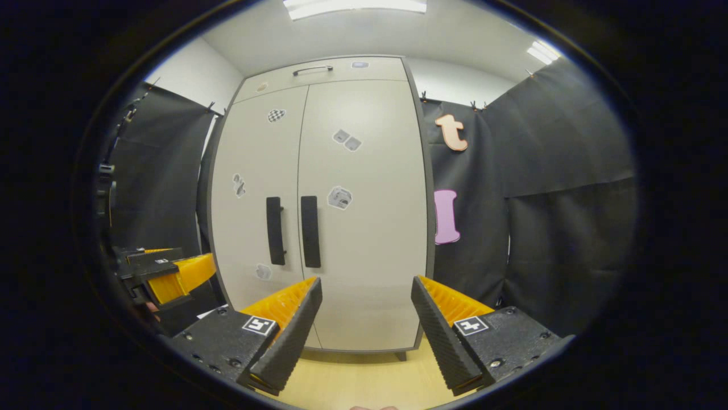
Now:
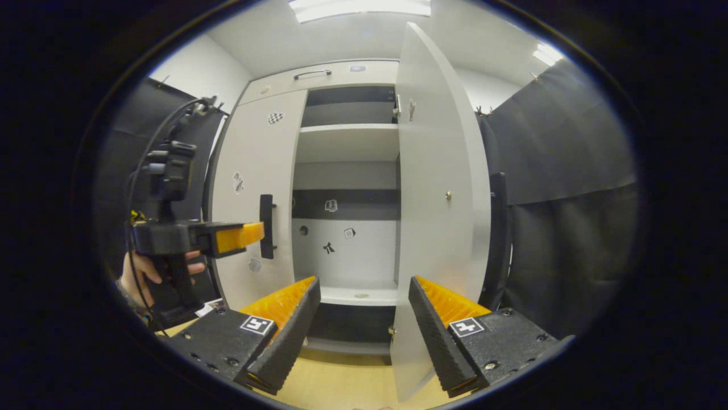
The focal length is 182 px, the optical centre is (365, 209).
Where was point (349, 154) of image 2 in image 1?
hidden
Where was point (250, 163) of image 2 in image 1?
[251, 163]
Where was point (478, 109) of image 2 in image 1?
[472, 104]
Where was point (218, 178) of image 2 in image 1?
[216, 181]
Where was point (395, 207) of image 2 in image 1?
hidden
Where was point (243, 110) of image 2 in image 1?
[239, 108]
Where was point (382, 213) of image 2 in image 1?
hidden
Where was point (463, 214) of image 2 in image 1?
moved
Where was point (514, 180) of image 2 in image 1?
[510, 173]
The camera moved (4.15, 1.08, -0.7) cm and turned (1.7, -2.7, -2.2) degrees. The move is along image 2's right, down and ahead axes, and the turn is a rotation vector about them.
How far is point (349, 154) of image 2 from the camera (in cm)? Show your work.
In image 1: hidden, so can't triangulate
Estimated depth ≈ 53.7 cm
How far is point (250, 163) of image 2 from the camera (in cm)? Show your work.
In image 1: (251, 163)
Lens distortion: too large to triangulate
Estimated depth ≈ 36.4 cm
